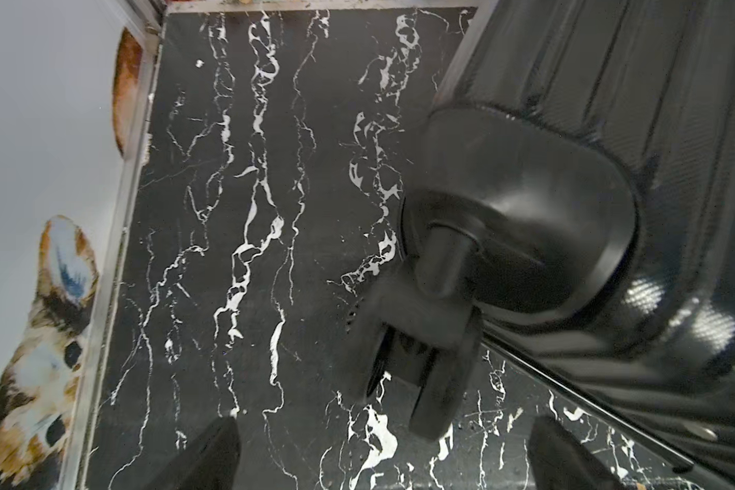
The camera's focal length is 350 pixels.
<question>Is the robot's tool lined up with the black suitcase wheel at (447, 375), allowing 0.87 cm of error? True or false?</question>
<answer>False.</answer>
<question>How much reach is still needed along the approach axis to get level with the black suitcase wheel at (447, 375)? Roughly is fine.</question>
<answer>2 cm.</answer>
